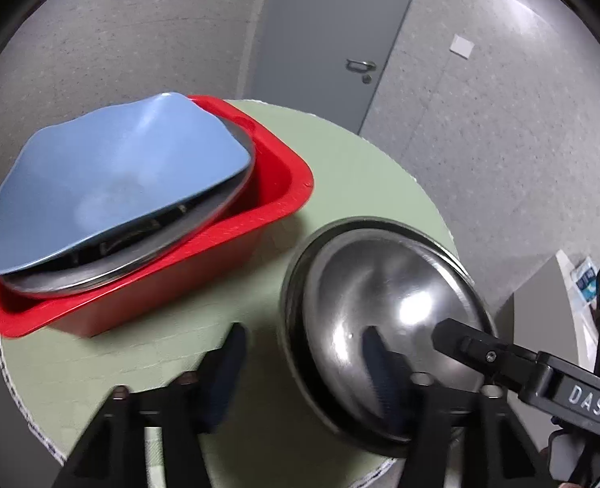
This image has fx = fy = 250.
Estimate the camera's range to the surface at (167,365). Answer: Approx. 0.15 m.
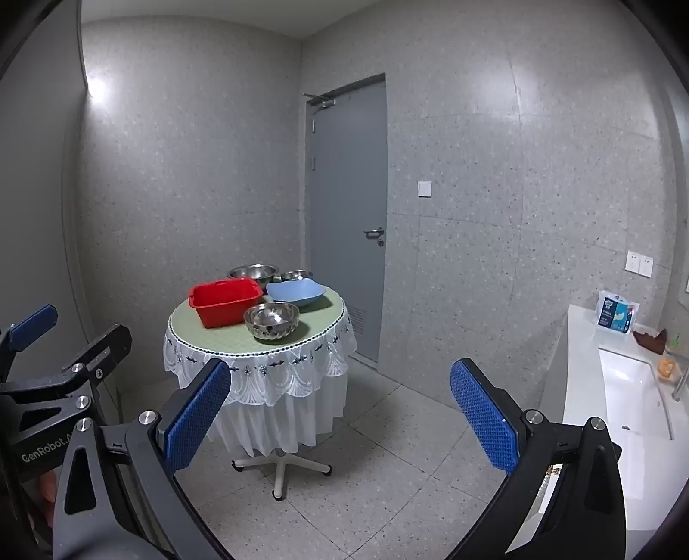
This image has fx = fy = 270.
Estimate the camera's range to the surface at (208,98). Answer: Approx. 1.39 m.
